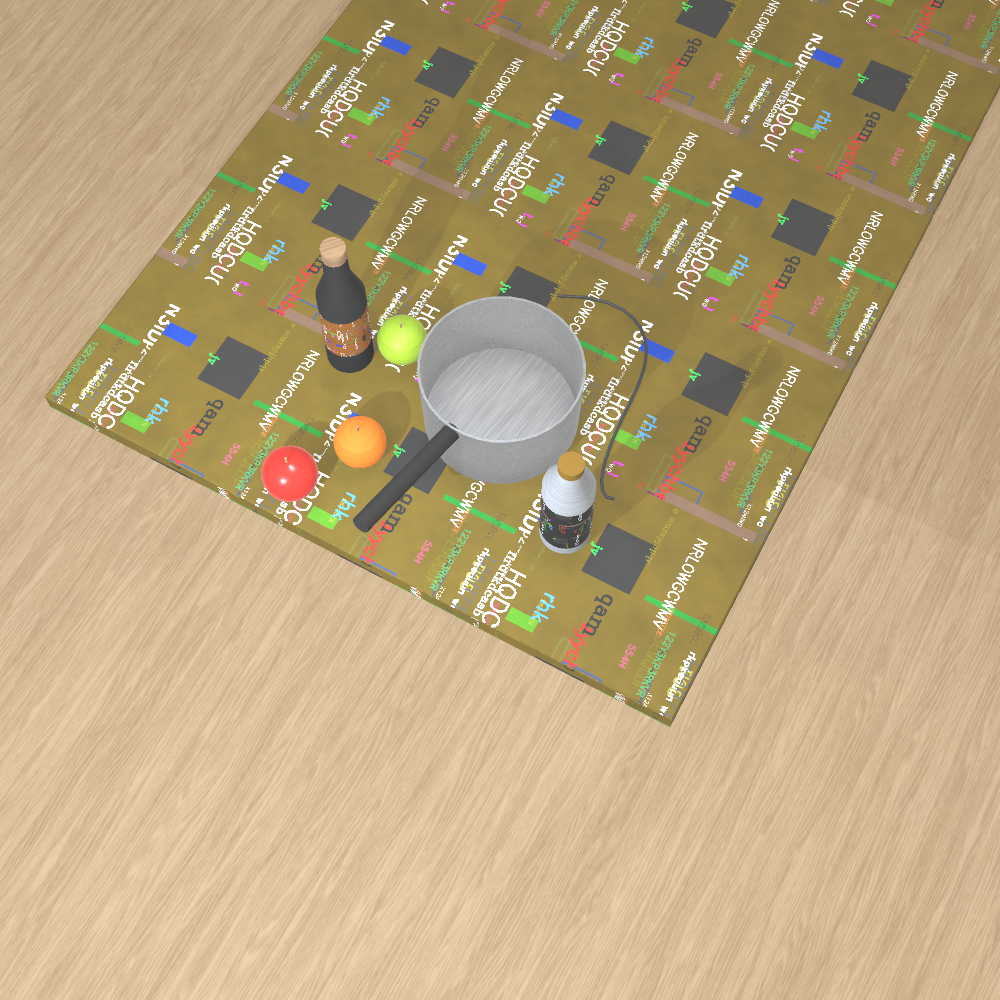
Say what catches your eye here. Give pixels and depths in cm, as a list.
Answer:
- pot (493, 396): 189.5 cm

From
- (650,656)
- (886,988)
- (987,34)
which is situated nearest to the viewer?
(650,656)

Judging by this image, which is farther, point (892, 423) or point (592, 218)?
point (892, 423)

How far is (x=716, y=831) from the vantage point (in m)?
2.548

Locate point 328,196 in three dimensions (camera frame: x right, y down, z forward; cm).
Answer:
(-23.1, -40.8, 203.1)

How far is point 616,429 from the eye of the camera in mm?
1875

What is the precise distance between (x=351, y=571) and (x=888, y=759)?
1.003 meters

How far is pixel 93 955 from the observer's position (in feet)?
8.066

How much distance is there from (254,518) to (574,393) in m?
1.073

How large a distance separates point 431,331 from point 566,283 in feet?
0.822

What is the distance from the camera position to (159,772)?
258.9cm

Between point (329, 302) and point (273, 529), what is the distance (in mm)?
1068

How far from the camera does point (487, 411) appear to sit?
1.886 metres

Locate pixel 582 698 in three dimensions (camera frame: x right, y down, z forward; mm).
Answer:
(145, 348, 2647)

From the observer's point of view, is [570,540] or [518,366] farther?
[518,366]

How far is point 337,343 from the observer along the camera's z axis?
185.2cm

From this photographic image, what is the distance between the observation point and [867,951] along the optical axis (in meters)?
2.464

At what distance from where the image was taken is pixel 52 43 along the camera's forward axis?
10.757 ft
